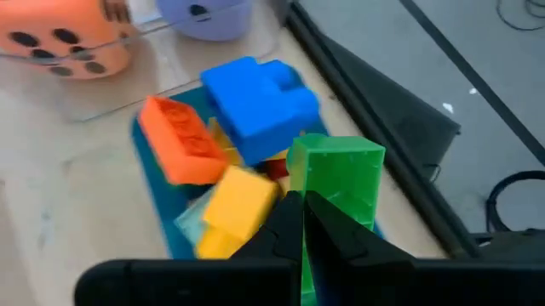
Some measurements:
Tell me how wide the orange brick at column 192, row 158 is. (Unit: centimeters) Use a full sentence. The breadth of the orange brick at column 192, row 158 is about 3.4 cm.
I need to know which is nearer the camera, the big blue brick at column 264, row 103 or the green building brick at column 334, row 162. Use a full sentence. Between the big blue brick at column 264, row 103 and the green building brick at column 334, row 162, the one more in the foreground is the green building brick.
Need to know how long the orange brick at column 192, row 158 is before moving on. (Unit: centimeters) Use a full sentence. End to end, the orange brick at column 192, row 158 spans about 6.2 cm.
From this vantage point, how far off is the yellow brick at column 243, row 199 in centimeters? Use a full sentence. From where the picture was taken, the yellow brick at column 243, row 199 is about 16.1 cm away.
